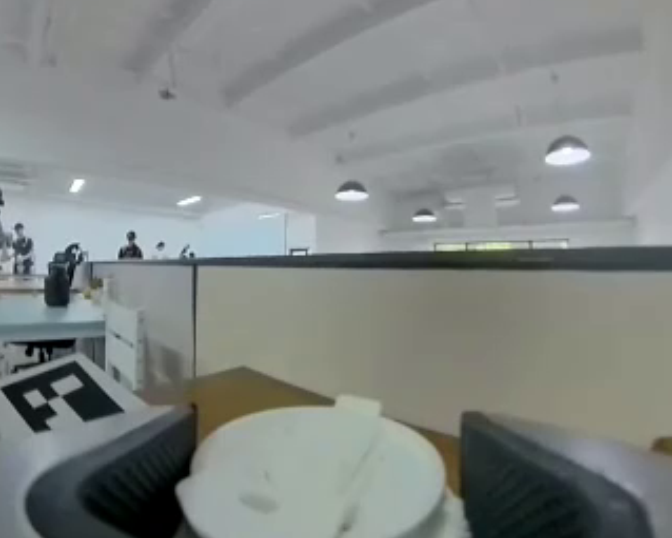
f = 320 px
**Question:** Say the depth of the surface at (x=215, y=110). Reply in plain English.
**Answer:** 444 cm from the camera.

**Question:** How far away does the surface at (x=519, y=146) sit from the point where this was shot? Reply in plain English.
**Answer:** That's 470 cm.

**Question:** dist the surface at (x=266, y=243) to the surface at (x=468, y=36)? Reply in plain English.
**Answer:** That's roughly 450 cm.

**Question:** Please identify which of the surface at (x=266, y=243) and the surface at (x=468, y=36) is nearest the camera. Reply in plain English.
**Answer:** The surface at (x=468, y=36) is closer to the camera.

